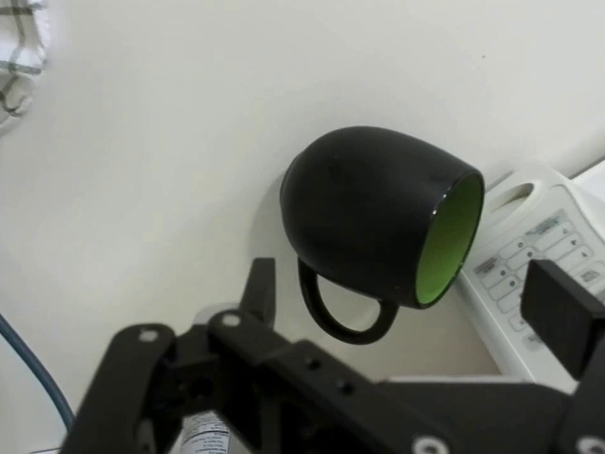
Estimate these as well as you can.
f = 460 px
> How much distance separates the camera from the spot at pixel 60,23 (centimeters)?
29.3 cm
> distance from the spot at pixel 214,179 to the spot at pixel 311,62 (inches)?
4.3 in
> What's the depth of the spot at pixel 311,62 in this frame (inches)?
12.2 in
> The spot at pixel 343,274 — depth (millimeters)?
269 mm
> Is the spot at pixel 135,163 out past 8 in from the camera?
Yes
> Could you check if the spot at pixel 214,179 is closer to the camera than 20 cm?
No
